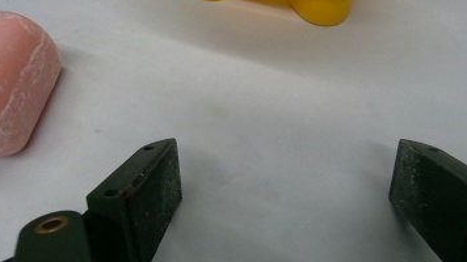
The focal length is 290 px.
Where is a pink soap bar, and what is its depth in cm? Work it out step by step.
Pixel: (21, 58)
Edge pixels: (22, 16), (22, 148)
Size in the image = 148 − 16 = 132 px
Real size ≈ 5.0 cm
Depth = focal length × real size / size in the image = 290 × 5.0 / 132 = 11.0 cm
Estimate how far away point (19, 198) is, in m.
0.101
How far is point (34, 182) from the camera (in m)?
0.103
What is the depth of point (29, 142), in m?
0.111
